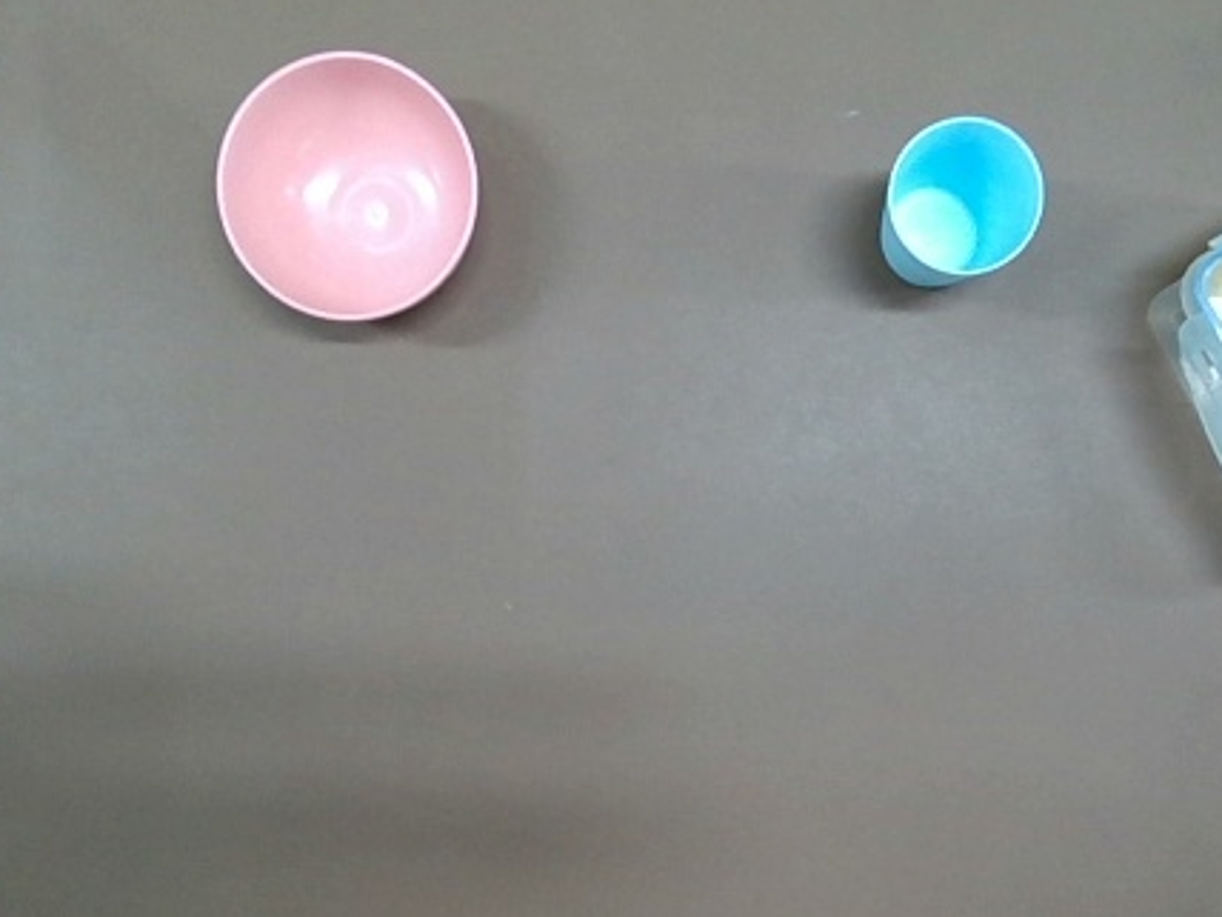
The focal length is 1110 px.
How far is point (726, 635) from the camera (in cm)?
63.6
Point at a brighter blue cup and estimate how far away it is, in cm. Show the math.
Location: (966, 189)
Edge pixels: (963, 118), (963, 278)
Span in pixels = 278 - 118 = 160 px
Actual span ~ 8.4 cm
Depth = focal length * actual span / span in pixels = 1110 * 8.4 / 160 = 58.3 cm
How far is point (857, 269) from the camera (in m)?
0.62
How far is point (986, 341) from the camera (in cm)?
62.1
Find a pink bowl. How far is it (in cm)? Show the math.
Location: (344, 175)
Edge pixels: (348, 52), (348, 318)
Span in pixels = 318 - 52 = 266 px
Actual span ~ 13.3 cm
Depth = focal length * actual span / span in pixels = 1110 * 13.3 / 266 = 55.5 cm
